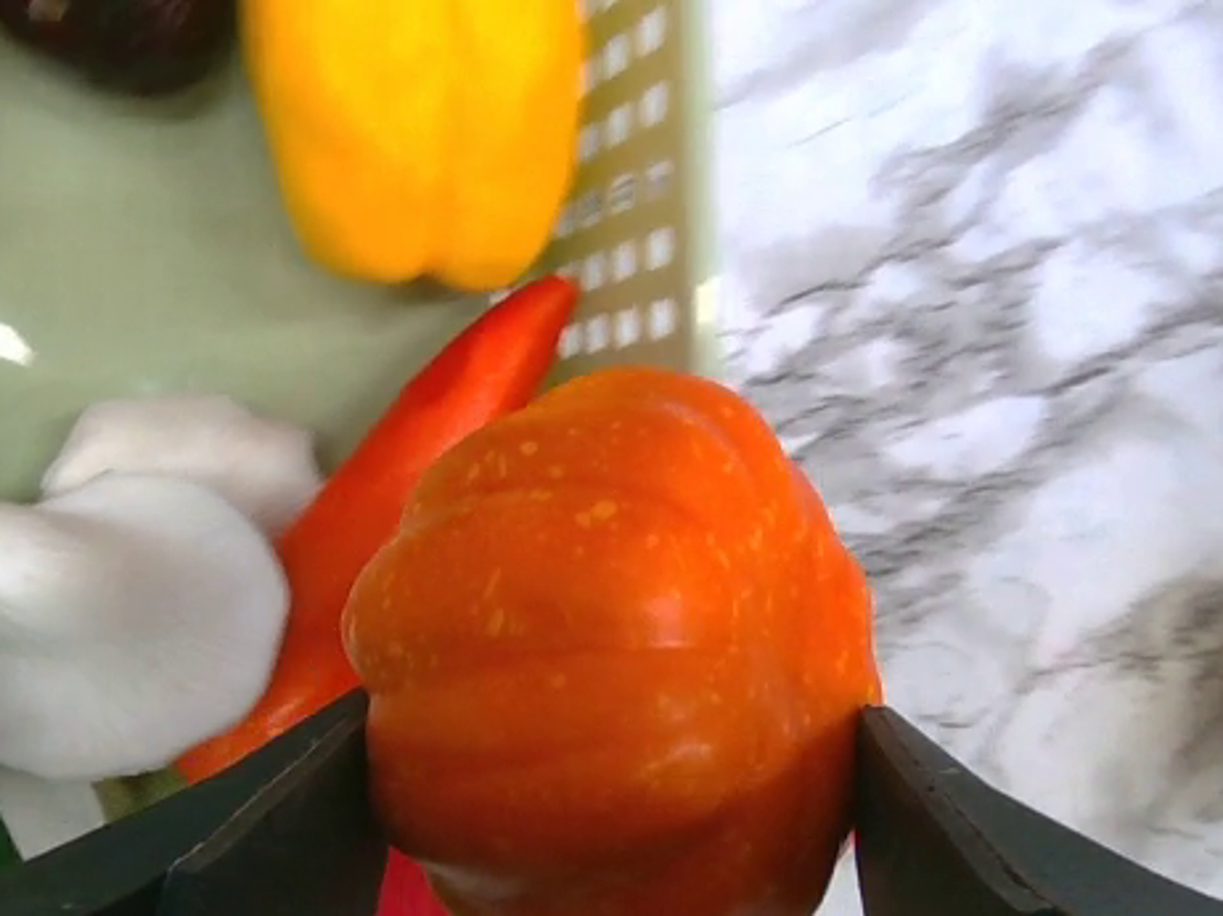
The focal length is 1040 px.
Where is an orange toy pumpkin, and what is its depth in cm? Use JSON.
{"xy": [599, 708], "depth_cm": 11.0}
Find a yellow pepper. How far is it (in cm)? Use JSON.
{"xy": [419, 99], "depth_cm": 20.0}
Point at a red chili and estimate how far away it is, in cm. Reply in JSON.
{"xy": [377, 509], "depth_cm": 22.9}
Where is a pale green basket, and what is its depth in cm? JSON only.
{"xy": [628, 165], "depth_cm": 22.9}
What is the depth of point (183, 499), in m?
0.206
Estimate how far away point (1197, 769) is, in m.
0.439
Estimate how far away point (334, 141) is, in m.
0.199
